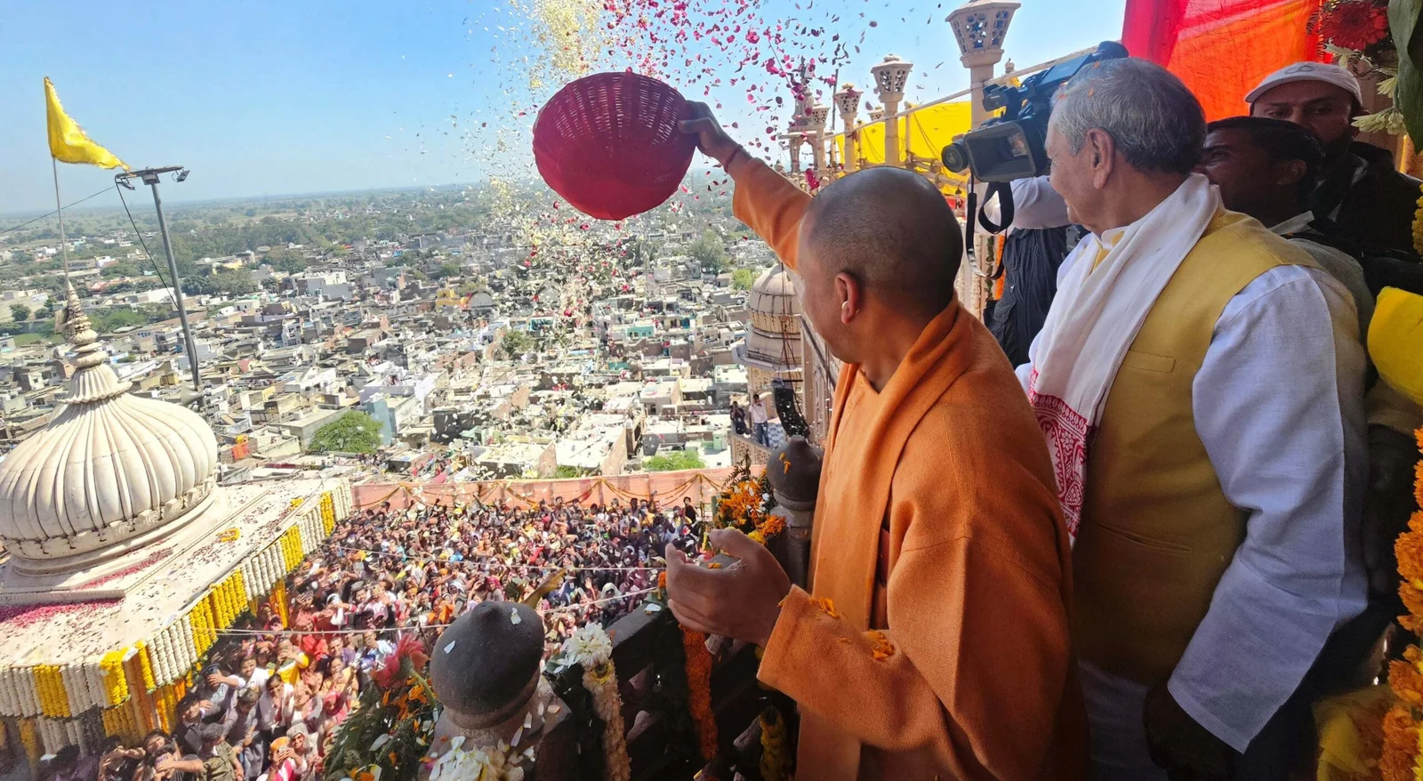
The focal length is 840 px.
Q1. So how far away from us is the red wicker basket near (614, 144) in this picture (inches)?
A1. 65.7 in

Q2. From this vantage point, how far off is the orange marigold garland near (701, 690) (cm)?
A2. 153.6 cm

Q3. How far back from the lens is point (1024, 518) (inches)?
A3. 37.5 in

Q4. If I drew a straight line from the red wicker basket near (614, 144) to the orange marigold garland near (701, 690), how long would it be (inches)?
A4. 41.7 in

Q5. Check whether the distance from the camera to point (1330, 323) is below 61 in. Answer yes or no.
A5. Yes

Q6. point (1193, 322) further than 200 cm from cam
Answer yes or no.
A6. No

